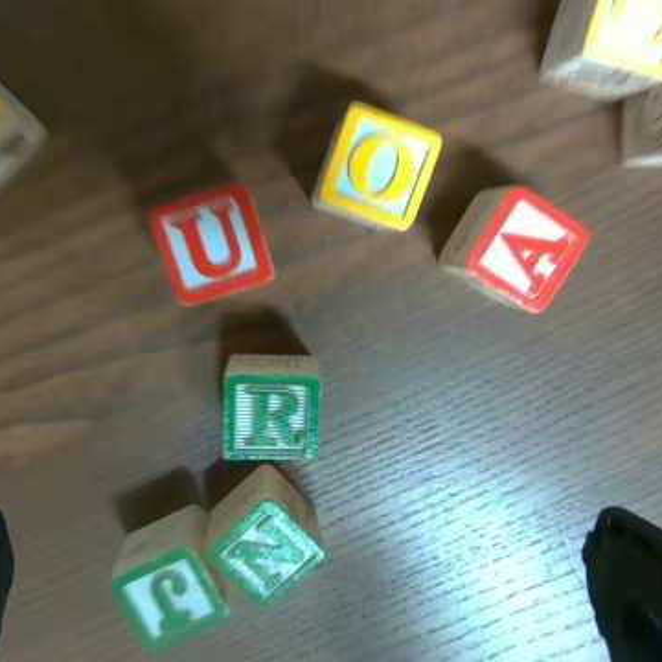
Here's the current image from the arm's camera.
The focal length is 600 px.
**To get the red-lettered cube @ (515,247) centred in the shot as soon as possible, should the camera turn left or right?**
right

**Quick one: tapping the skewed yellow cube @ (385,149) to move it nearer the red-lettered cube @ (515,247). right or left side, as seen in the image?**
left

